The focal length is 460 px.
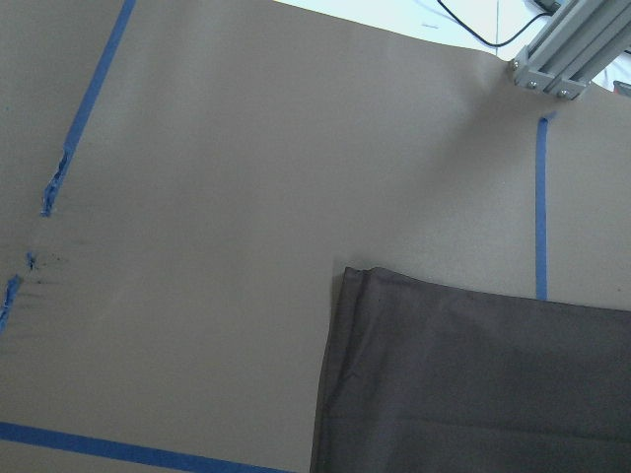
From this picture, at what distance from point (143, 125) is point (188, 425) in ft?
0.774

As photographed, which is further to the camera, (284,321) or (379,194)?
(379,194)

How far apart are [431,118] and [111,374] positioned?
340 millimetres

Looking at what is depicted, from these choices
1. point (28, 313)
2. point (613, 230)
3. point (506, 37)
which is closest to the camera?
point (28, 313)

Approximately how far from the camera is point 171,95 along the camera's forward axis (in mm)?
390

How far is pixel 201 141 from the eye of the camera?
0.381 metres

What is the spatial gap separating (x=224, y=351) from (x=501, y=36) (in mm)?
550

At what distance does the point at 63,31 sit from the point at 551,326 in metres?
0.482

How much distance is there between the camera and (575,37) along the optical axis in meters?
0.394

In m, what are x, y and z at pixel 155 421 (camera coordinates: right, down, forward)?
(-0.108, 0.122, 0.307)

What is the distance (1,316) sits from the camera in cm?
31.3

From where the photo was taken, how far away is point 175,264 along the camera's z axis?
1.129ft

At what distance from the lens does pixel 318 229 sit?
37.2 centimetres

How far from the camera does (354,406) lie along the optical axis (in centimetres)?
33.1

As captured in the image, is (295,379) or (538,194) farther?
(538,194)

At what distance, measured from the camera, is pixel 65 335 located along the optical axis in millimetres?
315

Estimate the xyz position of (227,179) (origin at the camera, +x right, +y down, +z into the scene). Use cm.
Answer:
(-7.2, -4.8, 37.3)

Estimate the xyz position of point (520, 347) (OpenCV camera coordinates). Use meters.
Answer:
(0.163, 0.087, 0.366)

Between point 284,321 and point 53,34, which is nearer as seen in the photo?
point 284,321

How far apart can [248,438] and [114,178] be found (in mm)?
219

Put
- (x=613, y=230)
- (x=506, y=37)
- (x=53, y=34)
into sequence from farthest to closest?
(x=506, y=37) > (x=613, y=230) > (x=53, y=34)

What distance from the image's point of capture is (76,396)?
11.98 inches

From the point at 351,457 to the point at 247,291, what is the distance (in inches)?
5.47
